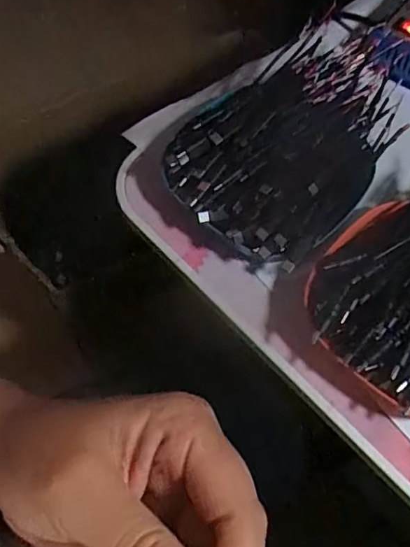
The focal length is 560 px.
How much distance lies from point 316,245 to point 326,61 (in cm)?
14.4

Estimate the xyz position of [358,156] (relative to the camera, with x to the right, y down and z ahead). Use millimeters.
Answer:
(112, -86, 402)

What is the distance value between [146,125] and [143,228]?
0.107 metres

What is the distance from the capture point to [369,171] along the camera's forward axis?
1.309 ft

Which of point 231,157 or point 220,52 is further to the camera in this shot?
point 220,52

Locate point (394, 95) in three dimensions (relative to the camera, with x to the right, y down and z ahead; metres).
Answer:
(0.146, -0.137, 0.422)

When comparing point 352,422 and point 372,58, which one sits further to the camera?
point 372,58

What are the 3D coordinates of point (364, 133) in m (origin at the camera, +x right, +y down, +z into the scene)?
(0.118, -0.104, 0.407)

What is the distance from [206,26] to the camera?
749 mm

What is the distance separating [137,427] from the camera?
0.199 metres

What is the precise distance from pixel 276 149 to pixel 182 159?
0.214 ft

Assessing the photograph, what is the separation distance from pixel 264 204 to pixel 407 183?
14.2cm

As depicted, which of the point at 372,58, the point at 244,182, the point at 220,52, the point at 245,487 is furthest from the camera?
the point at 220,52

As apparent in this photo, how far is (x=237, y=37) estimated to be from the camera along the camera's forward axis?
2.611 ft

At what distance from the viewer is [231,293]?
0.389 m

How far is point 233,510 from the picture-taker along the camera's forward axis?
17.8cm

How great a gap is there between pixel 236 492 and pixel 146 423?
0.040 m

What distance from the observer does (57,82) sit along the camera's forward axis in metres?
0.770

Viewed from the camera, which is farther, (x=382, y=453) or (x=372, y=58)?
(x=372, y=58)

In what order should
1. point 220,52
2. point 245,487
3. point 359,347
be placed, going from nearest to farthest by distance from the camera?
1. point 245,487
2. point 359,347
3. point 220,52

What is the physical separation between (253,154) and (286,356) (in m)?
0.138

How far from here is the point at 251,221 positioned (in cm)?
37.4

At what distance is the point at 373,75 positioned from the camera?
415 mm
